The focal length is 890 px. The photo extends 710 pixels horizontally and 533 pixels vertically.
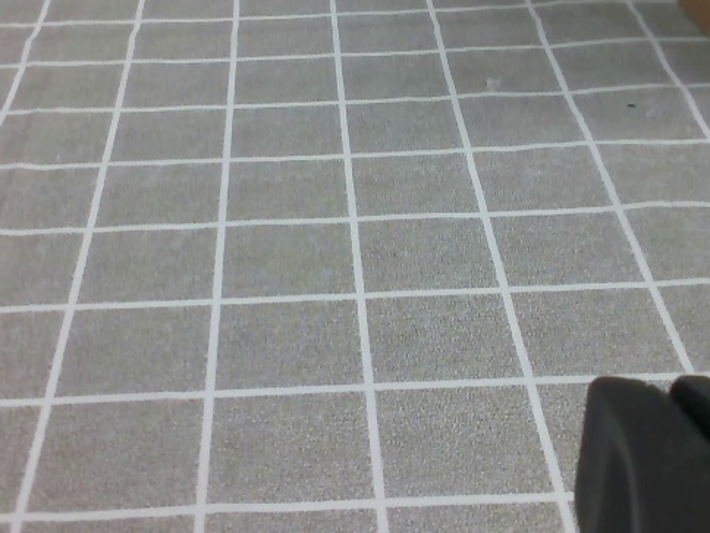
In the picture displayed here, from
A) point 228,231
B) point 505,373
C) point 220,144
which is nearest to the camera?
point 505,373

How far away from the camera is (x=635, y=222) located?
323 mm

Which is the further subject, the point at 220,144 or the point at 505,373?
the point at 220,144

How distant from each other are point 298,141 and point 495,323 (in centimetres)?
12.2

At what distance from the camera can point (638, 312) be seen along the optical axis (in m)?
0.291

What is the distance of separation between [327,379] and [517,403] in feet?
0.185

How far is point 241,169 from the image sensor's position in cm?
34.7

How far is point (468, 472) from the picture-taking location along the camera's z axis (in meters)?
0.247

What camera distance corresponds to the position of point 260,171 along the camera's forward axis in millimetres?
347

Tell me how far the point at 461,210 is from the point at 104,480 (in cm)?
15.8

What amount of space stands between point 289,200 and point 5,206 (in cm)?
10.7

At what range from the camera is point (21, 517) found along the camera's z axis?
236 mm

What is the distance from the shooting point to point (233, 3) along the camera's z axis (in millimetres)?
446

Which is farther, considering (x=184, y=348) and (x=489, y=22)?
(x=489, y=22)

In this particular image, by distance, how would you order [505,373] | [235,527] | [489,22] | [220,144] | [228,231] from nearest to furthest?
[235,527], [505,373], [228,231], [220,144], [489,22]

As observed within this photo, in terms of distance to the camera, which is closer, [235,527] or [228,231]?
[235,527]

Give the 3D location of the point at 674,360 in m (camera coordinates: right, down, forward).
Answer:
(0.096, 0.028, 0.276)

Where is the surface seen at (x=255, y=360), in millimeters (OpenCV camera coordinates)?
(-31, 29, 276)

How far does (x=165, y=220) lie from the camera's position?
1.065ft

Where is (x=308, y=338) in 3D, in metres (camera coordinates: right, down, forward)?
(-0.015, 0.023, 0.283)

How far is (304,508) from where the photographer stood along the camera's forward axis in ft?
0.782

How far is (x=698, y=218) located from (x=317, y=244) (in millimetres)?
136

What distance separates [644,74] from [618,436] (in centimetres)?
33.2
